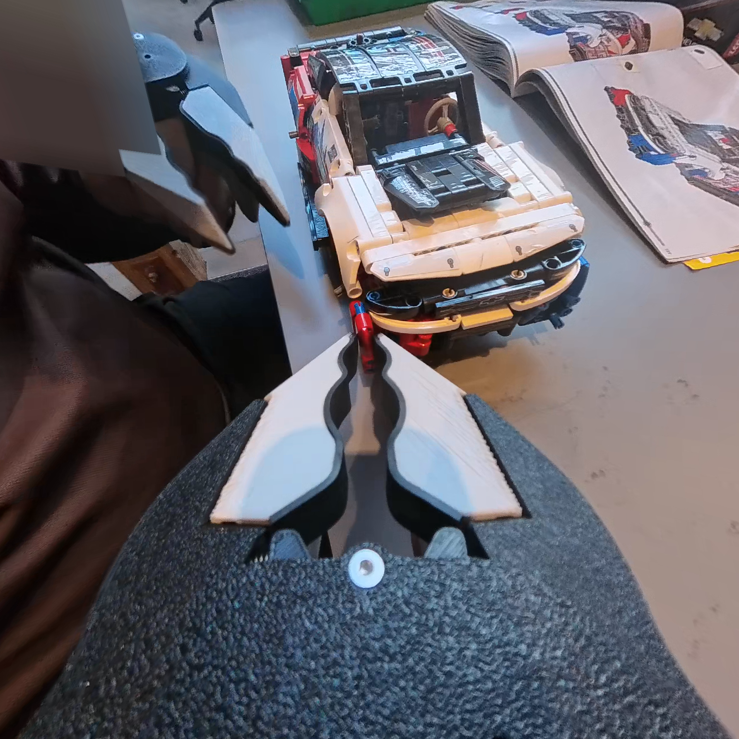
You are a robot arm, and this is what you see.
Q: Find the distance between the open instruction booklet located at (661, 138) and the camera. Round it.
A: 11 in.
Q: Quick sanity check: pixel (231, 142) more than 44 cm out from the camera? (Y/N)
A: N.
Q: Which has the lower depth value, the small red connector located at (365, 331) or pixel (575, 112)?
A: The small red connector located at (365, 331).
